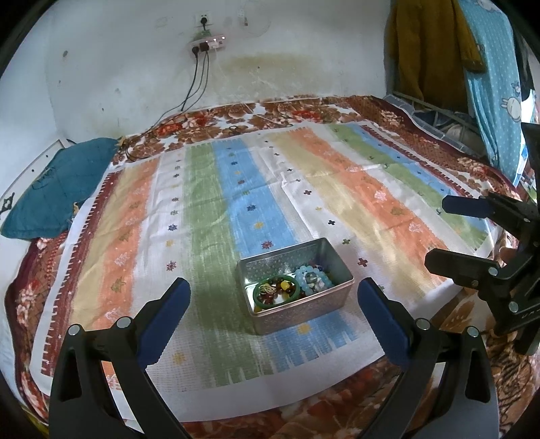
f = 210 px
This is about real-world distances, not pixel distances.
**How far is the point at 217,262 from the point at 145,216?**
The 3D distance between the point at 217,262 and the point at 145,216 comes to 10.5 inches.

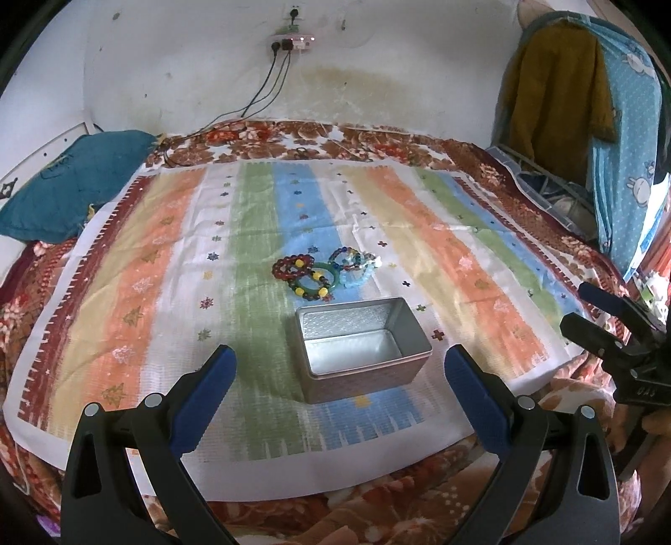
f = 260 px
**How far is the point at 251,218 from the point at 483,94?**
The 3D distance between the point at 251,218 and the point at 483,94 comes to 54.2 inches.

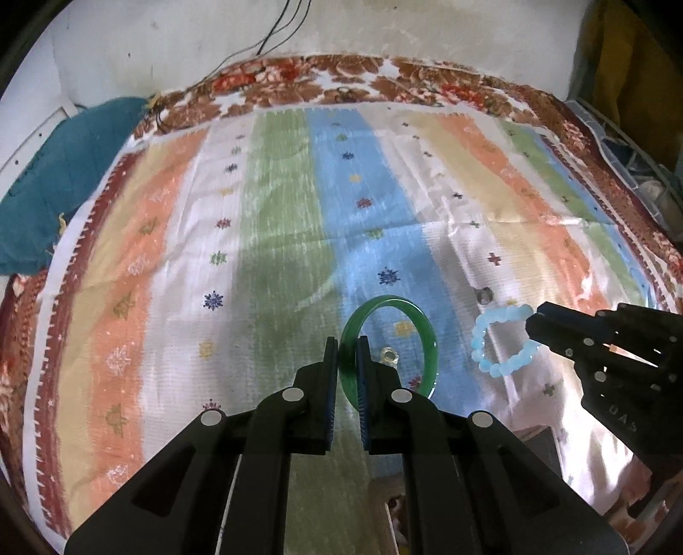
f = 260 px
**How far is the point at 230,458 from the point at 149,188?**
The 3D distance between the point at 230,458 and the point at 149,188 comes to 19.2 inches.

